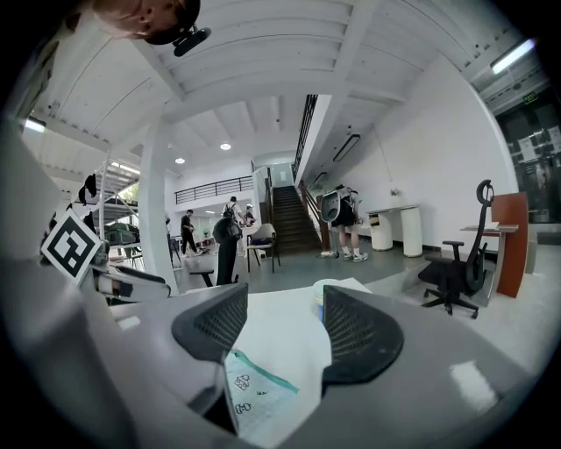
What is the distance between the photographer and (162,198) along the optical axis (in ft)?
4.036

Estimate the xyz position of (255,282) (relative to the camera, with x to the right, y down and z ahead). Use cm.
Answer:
(-38.6, 84.9, 169.1)

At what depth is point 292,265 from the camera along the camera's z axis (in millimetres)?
2245

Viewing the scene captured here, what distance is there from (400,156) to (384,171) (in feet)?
1.530

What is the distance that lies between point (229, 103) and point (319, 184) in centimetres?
382.5

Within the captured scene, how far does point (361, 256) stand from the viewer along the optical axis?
1.847 meters

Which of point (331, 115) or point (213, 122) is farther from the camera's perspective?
point (213, 122)

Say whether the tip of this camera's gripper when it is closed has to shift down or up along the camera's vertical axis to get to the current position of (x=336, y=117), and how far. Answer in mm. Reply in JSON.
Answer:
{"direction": "up", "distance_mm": 1702}

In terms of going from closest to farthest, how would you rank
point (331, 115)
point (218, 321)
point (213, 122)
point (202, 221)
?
point (218, 321), point (331, 115), point (213, 122), point (202, 221)

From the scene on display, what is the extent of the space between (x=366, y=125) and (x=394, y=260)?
2638mm

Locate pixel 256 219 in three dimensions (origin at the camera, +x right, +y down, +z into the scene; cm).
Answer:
(-62.0, -2.9, 295.6)

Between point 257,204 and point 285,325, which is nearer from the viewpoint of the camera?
point 285,325

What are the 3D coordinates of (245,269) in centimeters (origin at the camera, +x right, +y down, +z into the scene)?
(-69.5, 89.6, 229.4)

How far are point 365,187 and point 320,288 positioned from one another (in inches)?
126.62

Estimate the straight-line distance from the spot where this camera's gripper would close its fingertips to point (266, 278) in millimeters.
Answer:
1885

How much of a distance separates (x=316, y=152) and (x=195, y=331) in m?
3.363

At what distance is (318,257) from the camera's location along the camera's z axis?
8.136 ft

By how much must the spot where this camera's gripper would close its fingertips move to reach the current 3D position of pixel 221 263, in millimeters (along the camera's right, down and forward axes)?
(-375, 208, 637)

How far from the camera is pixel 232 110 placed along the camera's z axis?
2.121m

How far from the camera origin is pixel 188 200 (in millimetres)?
3805

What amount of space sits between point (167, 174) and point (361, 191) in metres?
6.036

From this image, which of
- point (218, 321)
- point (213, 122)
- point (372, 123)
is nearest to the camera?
point (218, 321)

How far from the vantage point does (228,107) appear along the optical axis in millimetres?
2030

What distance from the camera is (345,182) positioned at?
3.530m

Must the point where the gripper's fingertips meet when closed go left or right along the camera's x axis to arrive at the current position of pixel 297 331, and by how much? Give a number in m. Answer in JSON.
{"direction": "right", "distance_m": 0.043}

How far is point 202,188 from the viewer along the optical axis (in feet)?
12.788
